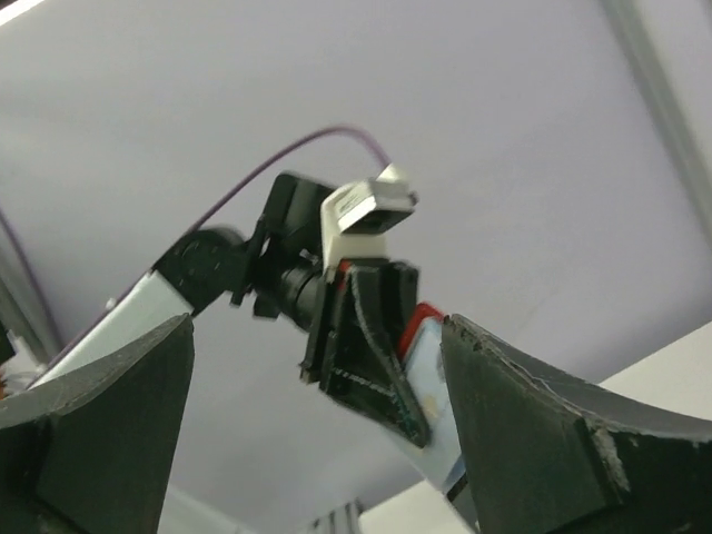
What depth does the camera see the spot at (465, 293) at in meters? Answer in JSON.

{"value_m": 0.783}

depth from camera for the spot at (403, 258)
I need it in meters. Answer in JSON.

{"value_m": 0.768}

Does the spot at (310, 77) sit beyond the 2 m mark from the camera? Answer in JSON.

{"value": false}

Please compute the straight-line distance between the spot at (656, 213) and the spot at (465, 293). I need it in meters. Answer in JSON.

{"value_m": 0.329}

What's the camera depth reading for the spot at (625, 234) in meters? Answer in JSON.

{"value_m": 0.796}

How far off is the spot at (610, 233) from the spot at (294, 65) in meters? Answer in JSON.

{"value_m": 0.561}

